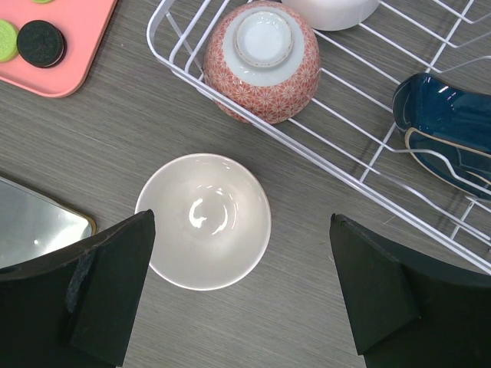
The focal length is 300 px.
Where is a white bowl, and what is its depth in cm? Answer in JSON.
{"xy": [209, 203], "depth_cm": 30.9}
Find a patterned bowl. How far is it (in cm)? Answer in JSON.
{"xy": [261, 59], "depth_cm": 24.6}
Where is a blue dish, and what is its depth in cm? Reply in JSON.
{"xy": [443, 119], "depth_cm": 20.5}
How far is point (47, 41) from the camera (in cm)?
30.4
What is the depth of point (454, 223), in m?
0.32
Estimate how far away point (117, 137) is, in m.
0.32
